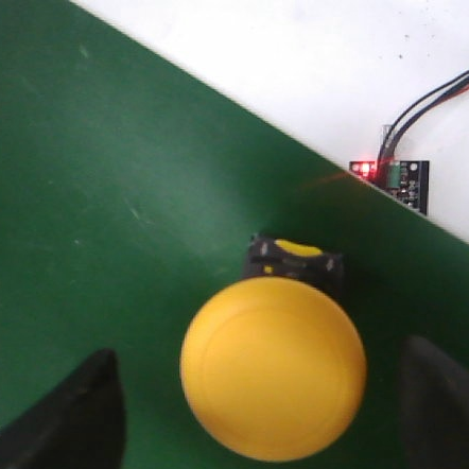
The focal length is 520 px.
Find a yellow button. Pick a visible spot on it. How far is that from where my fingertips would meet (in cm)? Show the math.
Where the fingertips would meet: at (263, 384), depth: about 11.7 cm
Yellow button: at (274, 355), depth: about 11.5 cm
Forward = object depth - fingertip depth = 11.5 - 11.7 = -0.2 cm
Right of the fingertips: about 0.2 cm
Down from the fingertips: about -0.7 cm
Distance = sqrt(forward^2 + right^2 + down^2) = sqrt((-0.2)^2 + 0.2^2 + (-0.7)^2) = 0.8 cm
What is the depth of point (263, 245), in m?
0.17
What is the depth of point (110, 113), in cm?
17.3
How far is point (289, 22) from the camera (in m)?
0.23
